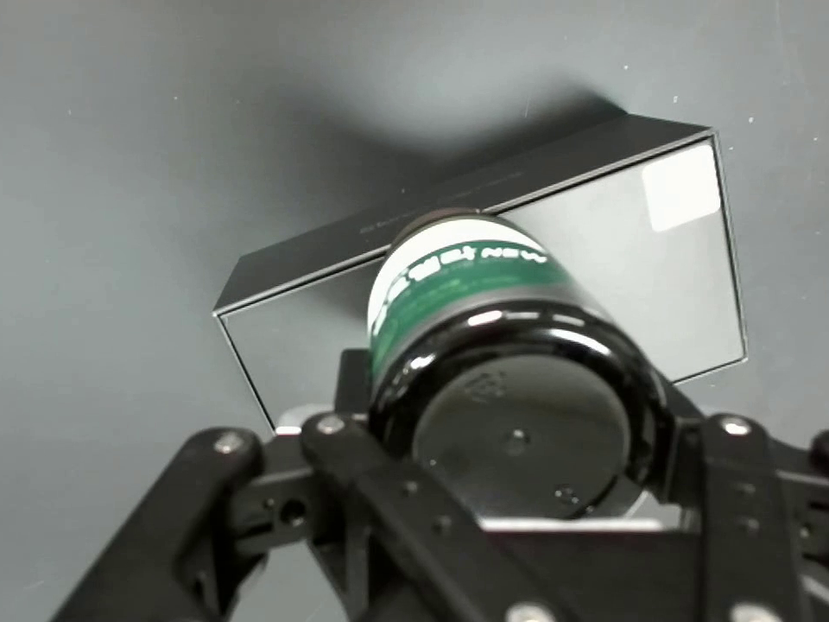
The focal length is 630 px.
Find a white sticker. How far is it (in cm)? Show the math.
Pixel: (680, 175)
Endpoints: (647, 199), (717, 176)
Apparent size = √((717 - 647)² + (199 - 176)²) = 74 px
Actual size ≈ 2.7 cm
Distance = focal length · actual size / apparent size = 630 · 2.7 / 74 = 23.0 cm
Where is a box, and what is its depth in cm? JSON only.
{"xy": [611, 193], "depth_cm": 23.7}
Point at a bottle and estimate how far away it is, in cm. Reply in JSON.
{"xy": [519, 391], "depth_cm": 13.3}
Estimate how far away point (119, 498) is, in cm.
37.0
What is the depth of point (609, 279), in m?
0.250
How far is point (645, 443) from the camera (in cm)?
13.8
